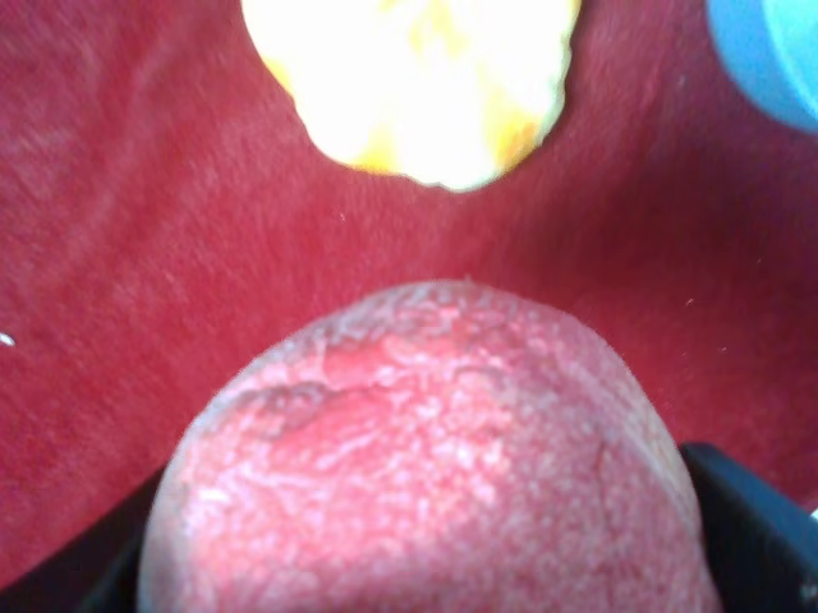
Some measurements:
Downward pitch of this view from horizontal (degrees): 73
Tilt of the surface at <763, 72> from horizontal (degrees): 84
